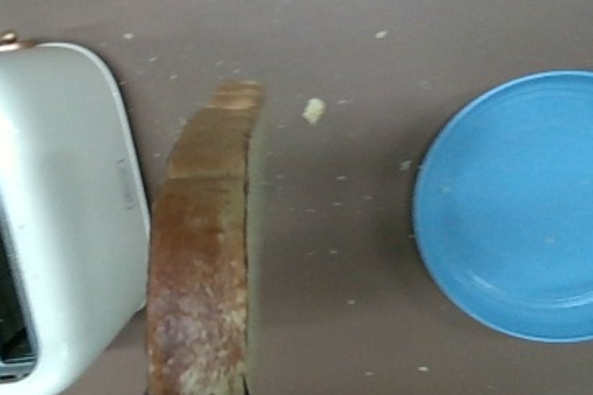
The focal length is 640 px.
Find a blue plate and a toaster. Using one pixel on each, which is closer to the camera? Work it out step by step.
Blue plate: at (564, 200), depth ≈ 46.4 cm
Toaster: at (14, 134), depth ≈ 36.9 cm
Comparison: 36.9 < 46.4
Closer: toaster
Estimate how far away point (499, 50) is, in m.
0.461
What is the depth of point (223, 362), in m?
0.116
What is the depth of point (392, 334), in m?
0.512
